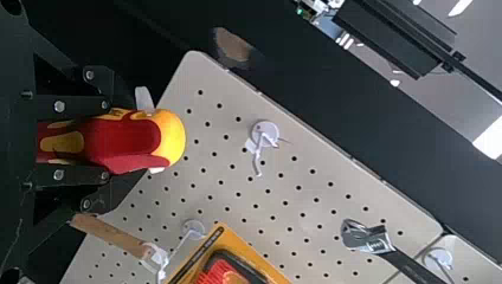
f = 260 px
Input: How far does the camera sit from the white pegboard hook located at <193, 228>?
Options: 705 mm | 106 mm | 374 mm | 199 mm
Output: 374 mm
